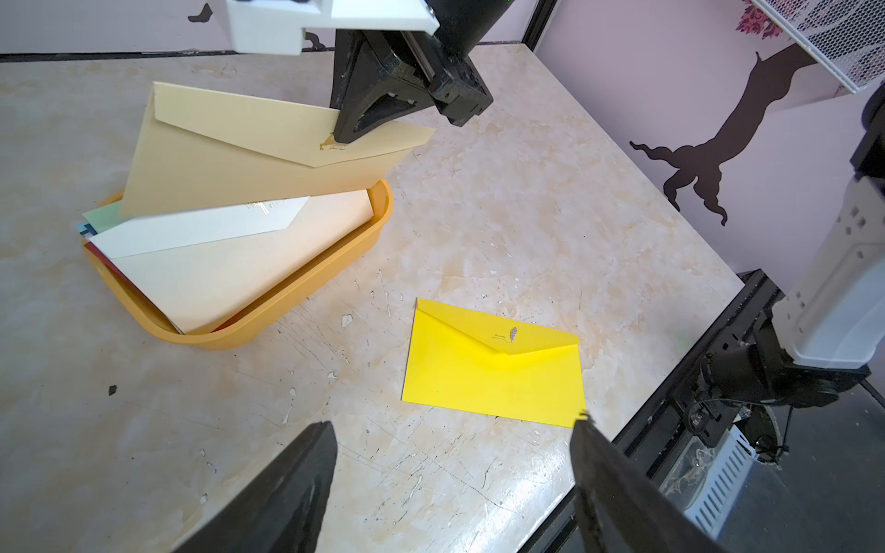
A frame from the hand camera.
Is the storage box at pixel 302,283 left or right of the robot hand? Format: JSON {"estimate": "left"}
From the tips of the fingers, how far is it to the cream envelope at pixel 225,148? I need it in cm. Format: JSON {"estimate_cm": 19.0}
From the fingertips, how far forward (along the gripper axis) is the storage box? I need it in cm. Format: JSON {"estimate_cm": 17.9}
